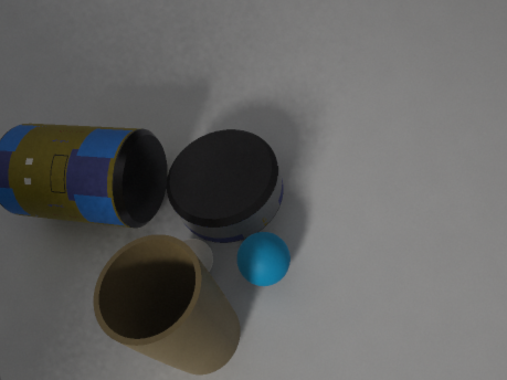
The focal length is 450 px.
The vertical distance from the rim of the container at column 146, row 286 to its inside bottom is 94 millimetres.
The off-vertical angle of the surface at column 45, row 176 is 55°.
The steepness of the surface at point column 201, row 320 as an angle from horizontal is 89°.
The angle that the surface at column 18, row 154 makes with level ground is 13°.
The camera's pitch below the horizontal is 57°.
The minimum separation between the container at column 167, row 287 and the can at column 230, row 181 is 38 millimetres.
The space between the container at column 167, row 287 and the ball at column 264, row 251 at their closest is 18 millimetres.
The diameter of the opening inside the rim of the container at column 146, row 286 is 50 millimetres.
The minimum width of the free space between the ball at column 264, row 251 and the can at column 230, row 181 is 9 millimetres.
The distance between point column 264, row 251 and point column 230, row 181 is 61 millimetres.
